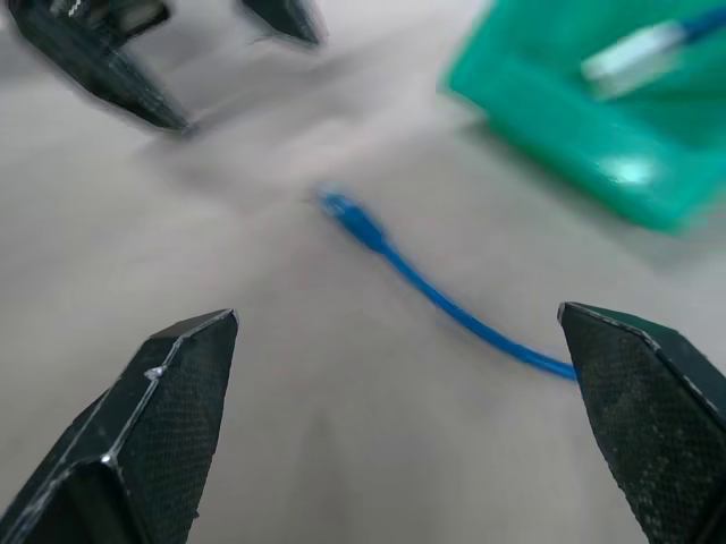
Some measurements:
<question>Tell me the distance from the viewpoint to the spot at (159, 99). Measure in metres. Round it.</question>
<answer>Estimated at 0.18 m.</answer>
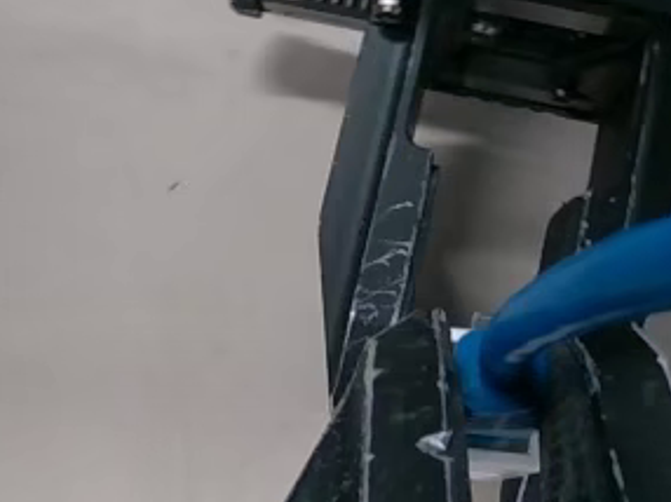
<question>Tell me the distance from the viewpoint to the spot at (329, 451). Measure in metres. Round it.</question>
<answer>Estimated at 0.07 m.</answer>
